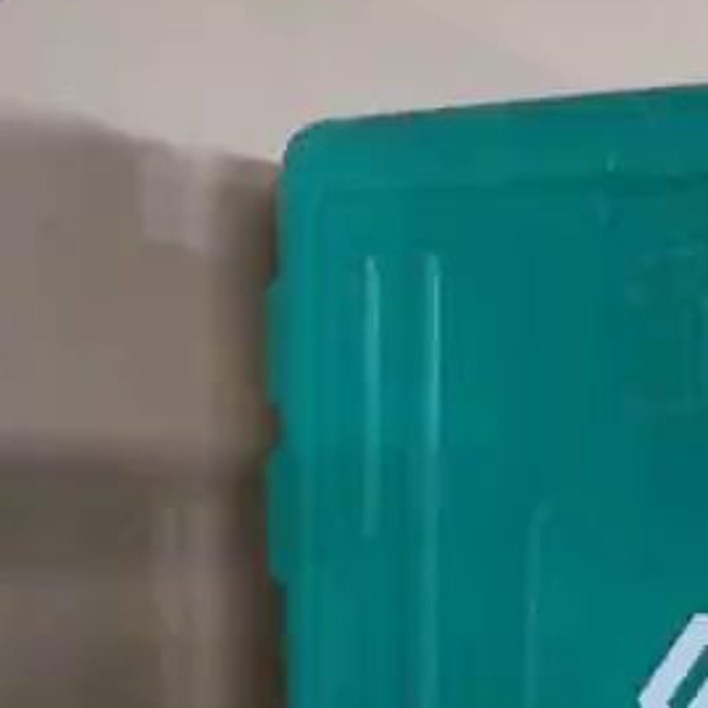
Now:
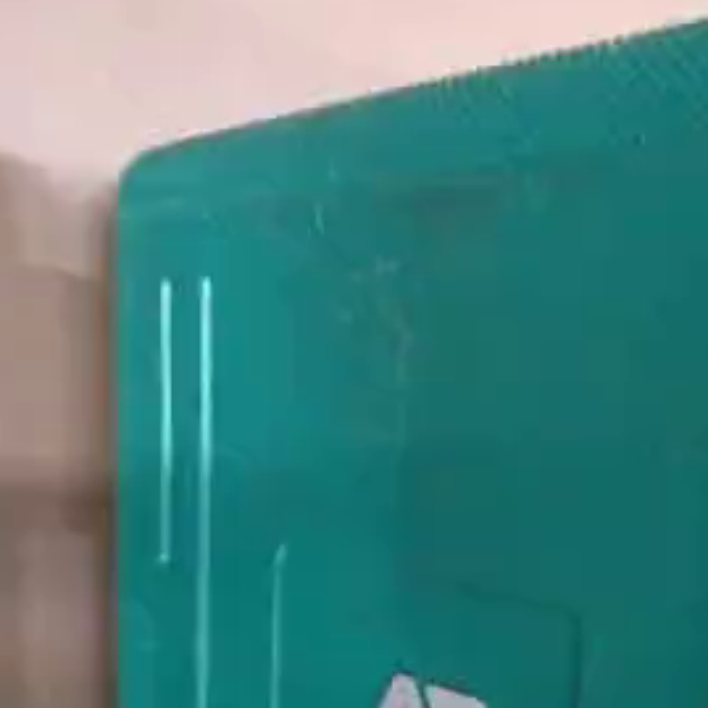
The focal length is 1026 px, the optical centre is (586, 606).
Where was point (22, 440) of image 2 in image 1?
[151, 416]
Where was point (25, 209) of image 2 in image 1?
[149, 188]
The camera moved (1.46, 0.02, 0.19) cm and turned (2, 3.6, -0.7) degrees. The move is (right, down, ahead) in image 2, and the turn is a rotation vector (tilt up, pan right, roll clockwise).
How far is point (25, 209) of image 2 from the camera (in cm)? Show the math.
Same point in image 1: (149, 188)
Lens distortion: too large to triangulate
Depth ≈ 25.8 cm
